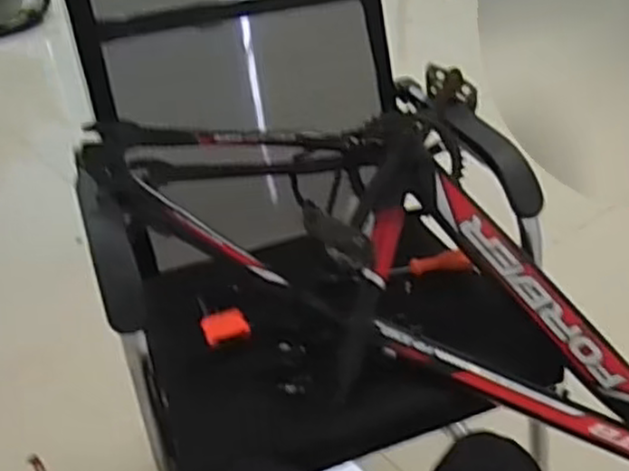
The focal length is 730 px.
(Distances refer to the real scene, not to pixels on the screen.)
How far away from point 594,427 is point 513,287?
18.3cm

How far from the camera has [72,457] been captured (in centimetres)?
138.7

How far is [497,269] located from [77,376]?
1.066 m

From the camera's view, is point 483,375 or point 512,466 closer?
point 512,466

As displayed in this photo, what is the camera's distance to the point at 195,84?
128.9 centimetres

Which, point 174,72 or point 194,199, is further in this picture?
point 174,72

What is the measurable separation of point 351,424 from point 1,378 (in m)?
1.078

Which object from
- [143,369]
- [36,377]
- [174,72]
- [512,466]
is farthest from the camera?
[36,377]

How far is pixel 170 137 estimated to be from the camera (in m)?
0.884

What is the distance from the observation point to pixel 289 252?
1.030 metres

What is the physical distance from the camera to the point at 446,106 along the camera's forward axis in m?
1.006

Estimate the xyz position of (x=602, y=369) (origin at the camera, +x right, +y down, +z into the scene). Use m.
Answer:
(0.333, 0.155, 0.822)

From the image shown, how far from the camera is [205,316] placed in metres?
0.965

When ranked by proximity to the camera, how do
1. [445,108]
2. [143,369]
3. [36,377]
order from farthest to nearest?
[36,377], [445,108], [143,369]

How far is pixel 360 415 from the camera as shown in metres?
0.833

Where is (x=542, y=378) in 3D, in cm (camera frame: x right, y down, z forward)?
(29.3, 18.4, 91.6)

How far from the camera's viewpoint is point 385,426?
83.4 cm

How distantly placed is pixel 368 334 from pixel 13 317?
1.230 metres

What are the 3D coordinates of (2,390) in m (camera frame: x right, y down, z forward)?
(-0.672, 0.337, 1.584)

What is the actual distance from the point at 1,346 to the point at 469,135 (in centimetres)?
125.5

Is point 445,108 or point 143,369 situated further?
point 445,108

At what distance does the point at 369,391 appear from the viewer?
2.763ft

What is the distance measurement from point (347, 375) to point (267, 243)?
250mm
